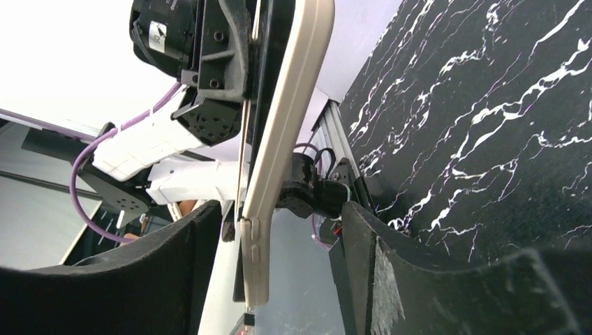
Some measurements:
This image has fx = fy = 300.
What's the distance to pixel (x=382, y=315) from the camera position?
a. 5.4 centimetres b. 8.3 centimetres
b
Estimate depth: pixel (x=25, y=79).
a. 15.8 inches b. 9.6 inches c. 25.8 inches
c
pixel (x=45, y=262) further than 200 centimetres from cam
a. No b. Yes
b
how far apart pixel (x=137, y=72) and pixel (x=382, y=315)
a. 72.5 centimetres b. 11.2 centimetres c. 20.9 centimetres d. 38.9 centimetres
a
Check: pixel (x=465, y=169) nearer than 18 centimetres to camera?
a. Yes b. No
b
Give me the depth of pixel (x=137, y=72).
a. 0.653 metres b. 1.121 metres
a
